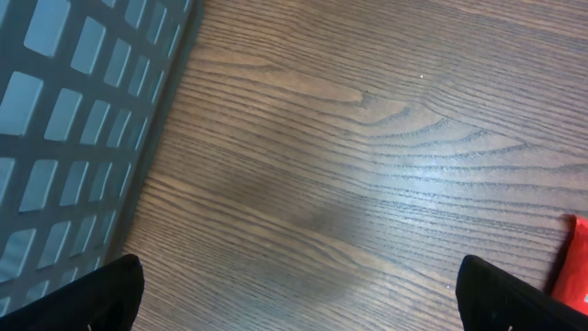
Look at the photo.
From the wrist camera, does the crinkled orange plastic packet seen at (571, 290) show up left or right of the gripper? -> I'm going with right.
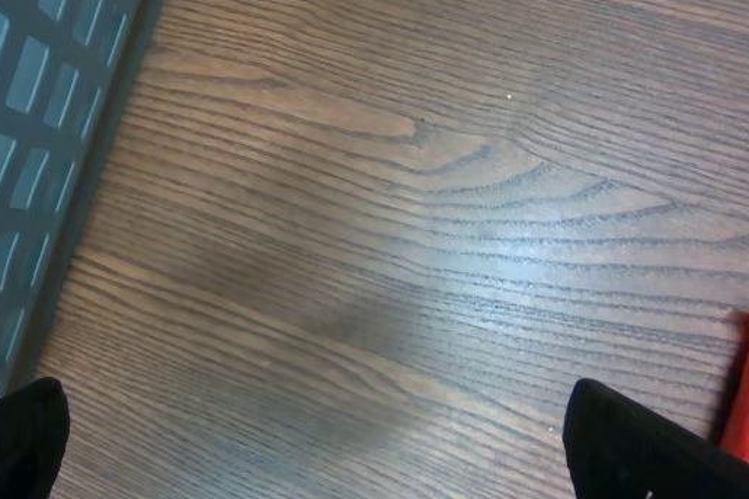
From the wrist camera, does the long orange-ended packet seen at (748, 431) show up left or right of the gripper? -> I'm going with right.
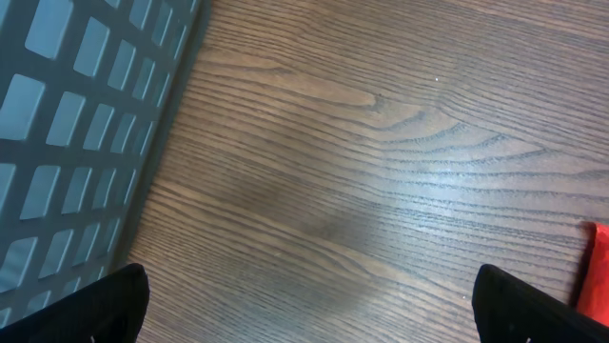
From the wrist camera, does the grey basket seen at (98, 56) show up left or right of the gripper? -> I'm going with left.
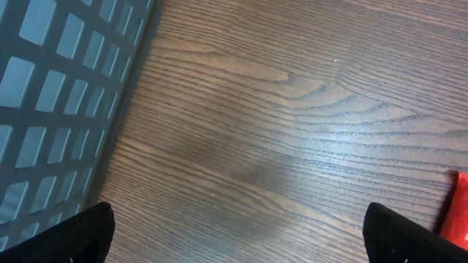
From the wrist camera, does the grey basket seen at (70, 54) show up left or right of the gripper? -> I'm going with left.
